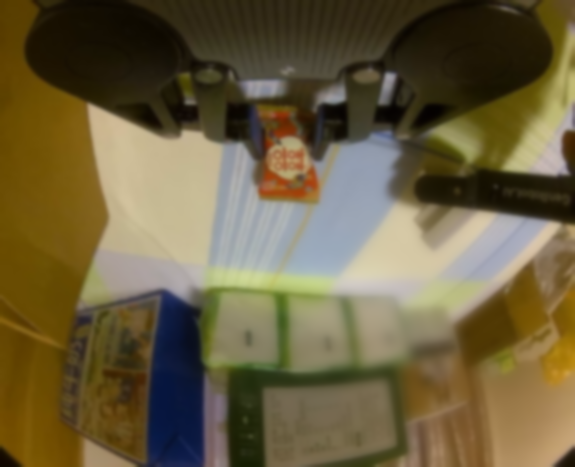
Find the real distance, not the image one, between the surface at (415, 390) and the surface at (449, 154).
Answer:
About 31.0 cm
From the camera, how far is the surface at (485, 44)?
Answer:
About 3.6 cm
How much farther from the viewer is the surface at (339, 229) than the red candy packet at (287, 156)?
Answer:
About 9.9 cm
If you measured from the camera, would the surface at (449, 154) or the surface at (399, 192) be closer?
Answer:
The surface at (449, 154)
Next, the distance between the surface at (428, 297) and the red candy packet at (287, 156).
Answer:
About 34.8 cm
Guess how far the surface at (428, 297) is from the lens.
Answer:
About 36.4 cm
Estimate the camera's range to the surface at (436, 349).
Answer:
About 33.5 cm
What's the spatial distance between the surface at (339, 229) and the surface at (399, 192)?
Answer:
About 6.3 cm
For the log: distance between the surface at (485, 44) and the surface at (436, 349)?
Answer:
About 42.9 cm
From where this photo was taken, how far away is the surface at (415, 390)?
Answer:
About 28.4 cm
